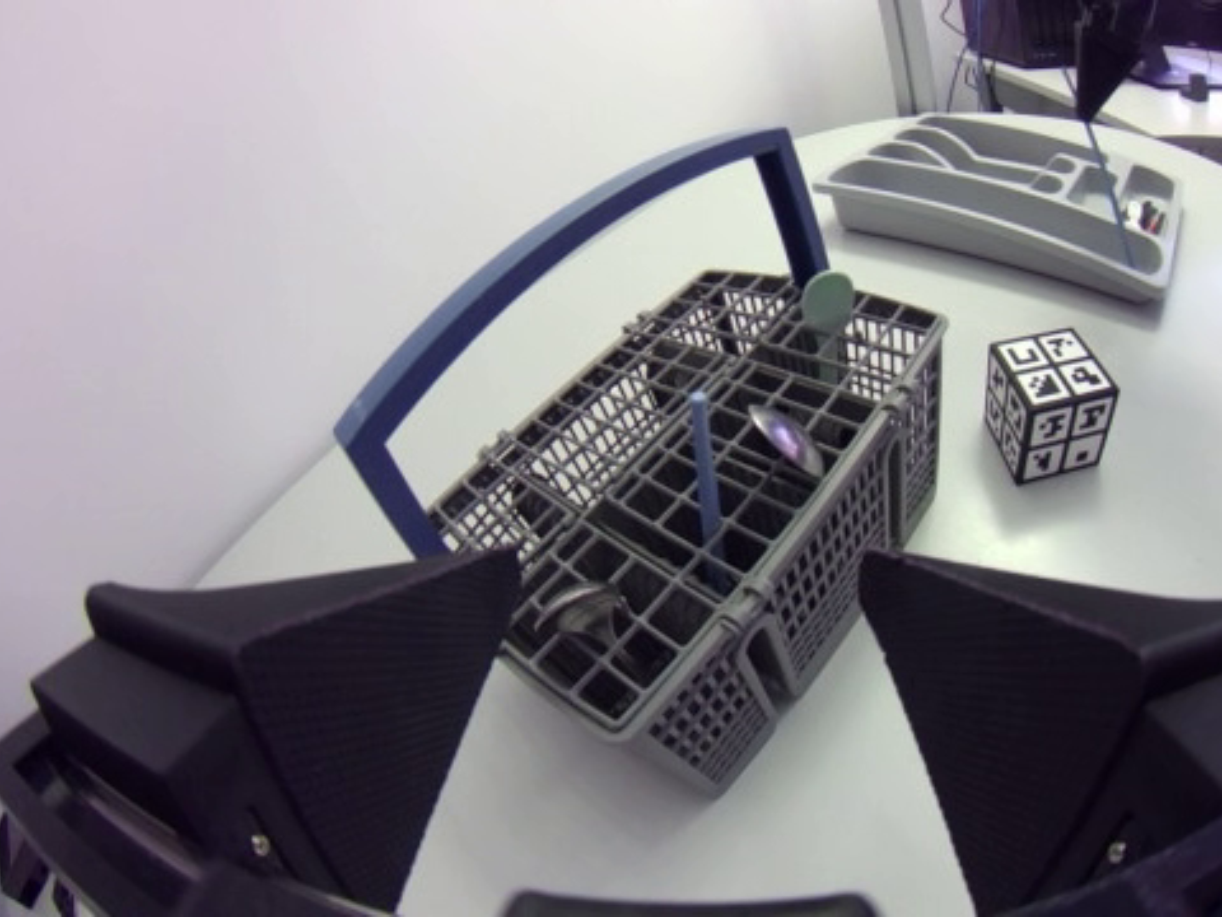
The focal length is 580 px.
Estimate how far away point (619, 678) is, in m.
0.16
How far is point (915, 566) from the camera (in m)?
0.09
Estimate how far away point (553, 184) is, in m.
0.68
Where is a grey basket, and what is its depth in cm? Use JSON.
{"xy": [716, 632], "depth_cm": 16.1}
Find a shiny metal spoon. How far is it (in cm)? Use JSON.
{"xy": [782, 431], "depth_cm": 18.1}
